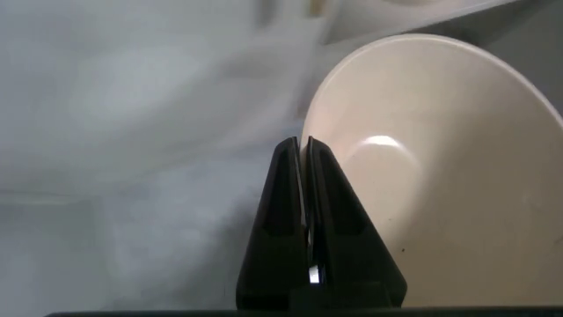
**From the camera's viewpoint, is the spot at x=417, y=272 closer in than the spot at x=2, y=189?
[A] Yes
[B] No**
A

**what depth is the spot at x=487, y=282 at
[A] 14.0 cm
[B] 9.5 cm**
A

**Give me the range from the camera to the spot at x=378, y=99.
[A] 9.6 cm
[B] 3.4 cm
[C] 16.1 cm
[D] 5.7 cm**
C

